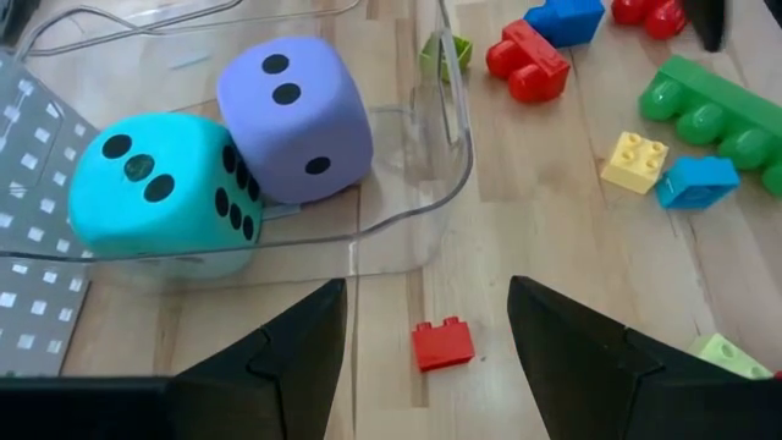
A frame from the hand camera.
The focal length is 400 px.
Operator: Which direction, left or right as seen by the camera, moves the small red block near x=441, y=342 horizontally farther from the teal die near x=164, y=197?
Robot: right
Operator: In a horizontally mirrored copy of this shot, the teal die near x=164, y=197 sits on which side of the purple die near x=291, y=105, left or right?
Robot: right
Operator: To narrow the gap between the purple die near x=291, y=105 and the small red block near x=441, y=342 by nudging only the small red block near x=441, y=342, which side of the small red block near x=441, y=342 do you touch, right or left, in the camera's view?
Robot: right
